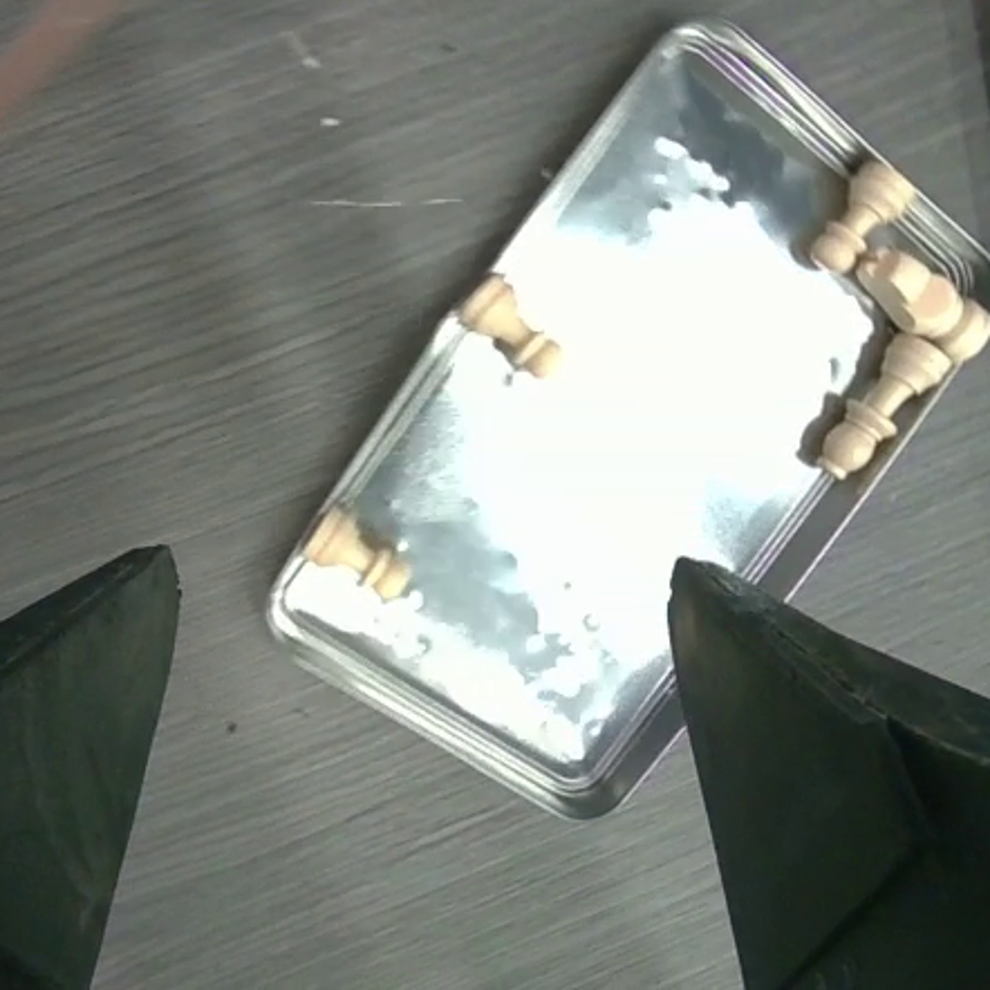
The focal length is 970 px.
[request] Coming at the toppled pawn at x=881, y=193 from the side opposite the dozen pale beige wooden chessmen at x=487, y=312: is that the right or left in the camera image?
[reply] right
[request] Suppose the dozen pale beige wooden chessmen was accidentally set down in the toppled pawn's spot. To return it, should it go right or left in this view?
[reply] left
